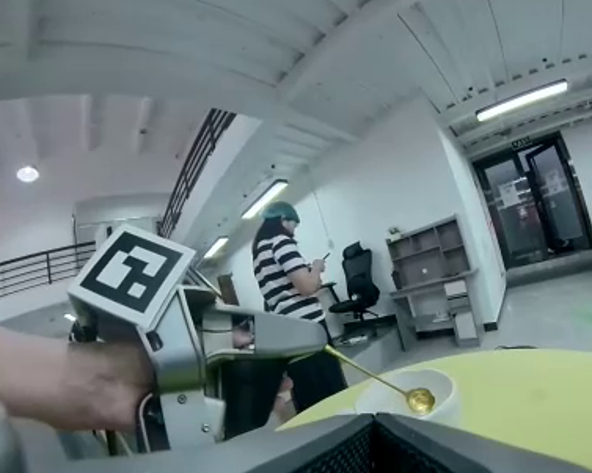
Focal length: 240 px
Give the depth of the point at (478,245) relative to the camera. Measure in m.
1.963 m
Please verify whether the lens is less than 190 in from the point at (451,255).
yes
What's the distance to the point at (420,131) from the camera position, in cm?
245.6 cm
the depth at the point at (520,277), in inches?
110.4 in
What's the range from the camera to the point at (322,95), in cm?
249.6 cm
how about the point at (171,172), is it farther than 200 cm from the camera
yes
